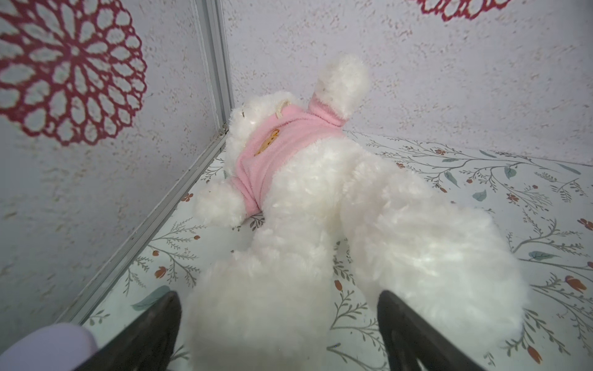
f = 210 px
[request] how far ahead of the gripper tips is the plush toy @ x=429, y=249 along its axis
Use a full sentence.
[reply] The fingertips would draw even with the plush toy @ x=429, y=249 after a forward move of 8 millimetres.
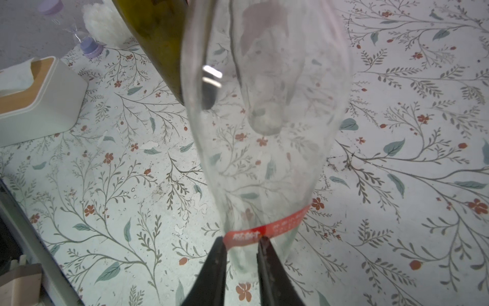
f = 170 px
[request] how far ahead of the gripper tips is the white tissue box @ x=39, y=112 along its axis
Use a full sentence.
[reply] The fingertips would draw even with the white tissue box @ x=39, y=112 after a forward move of 218 millimetres.
